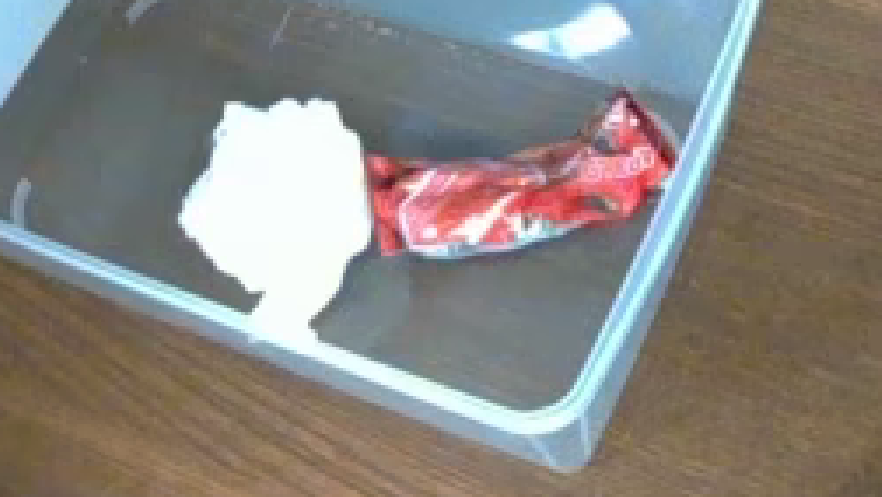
**Wider than 3 centimetres? I mean the white tissue at (274, 218). Yes or no?**
yes

